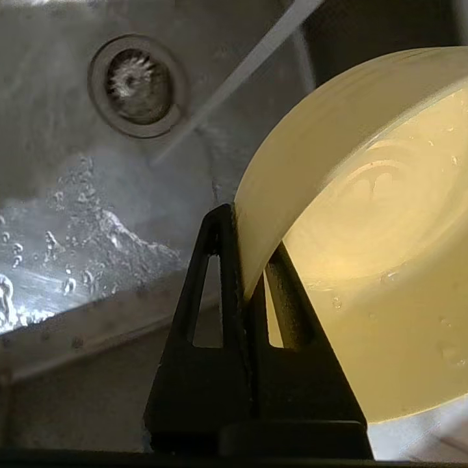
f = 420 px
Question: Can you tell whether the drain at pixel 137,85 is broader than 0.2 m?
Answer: no

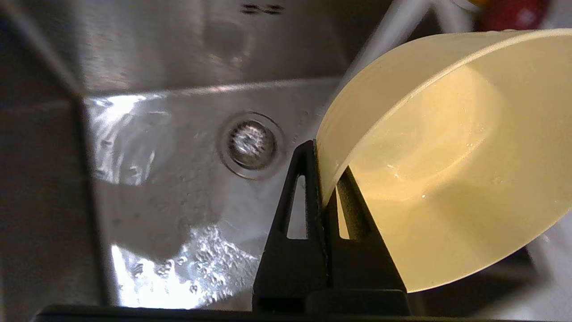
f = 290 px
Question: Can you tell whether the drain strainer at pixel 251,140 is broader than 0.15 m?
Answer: no

